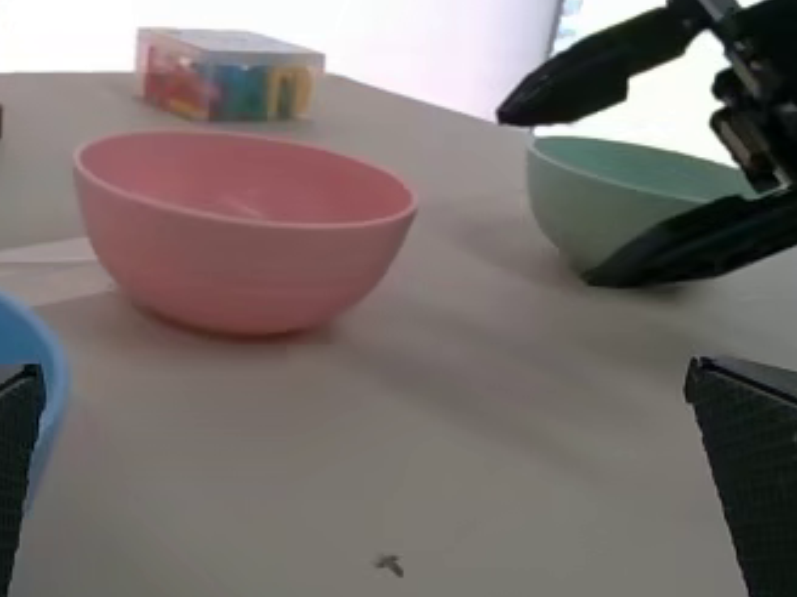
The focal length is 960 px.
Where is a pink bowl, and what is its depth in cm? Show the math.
Pixel: (304, 226)
Endpoints: (88, 232), (407, 232)
Size in pixels = 407 - 88 = 319 px
True size: about 11.6 cm
Distance from the camera = focal length * true size / size in pixels = 960 * 11.6 / 319 = 34.9 cm
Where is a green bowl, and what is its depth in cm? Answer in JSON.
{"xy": [596, 190], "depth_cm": 42.3}
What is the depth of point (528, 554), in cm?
25.6
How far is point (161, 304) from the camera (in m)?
0.353
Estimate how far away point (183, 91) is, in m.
0.704
